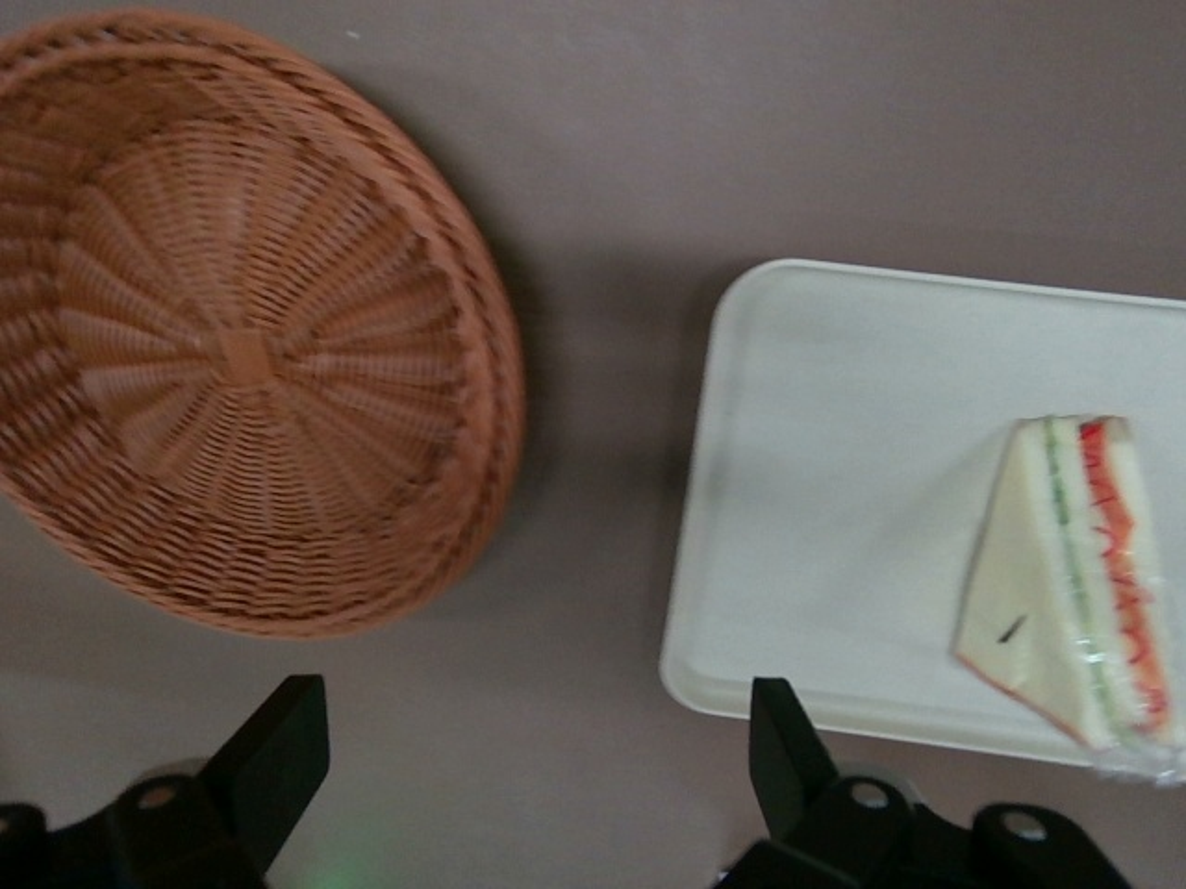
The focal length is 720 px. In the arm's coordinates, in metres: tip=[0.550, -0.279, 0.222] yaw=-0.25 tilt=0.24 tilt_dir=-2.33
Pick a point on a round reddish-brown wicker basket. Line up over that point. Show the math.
Round reddish-brown wicker basket: pixel (262, 365)
Where the gripper would land: (623, 398)
Gap right in the picture ≈ -0.186 m
Gap up in the picture ≈ 0.017 m
Picture right, in the arm's axes = (cos(yaw), sin(yaw)) = (cos(-0.25), sin(-0.25)) = (0.969, -0.247)
Picture up, in the arm's axes = (-sin(yaw), cos(yaw)) = (0.247, 0.969)
Move = gap right · picture right + gap up · picture up = -0.186 · (0.969, -0.247) + 0.017 · (0.247, 0.969) = (-0.176, 0.062) m
Target = tip + move = (0.550, -0.279) + (-0.176, 0.062) = (0.374, -0.217) m
Length of the move = √((-0.176)² + 0.062²) = 0.187 m
Already lined up (within 0.02 m)? 0.187 ≥ 0.02, so no
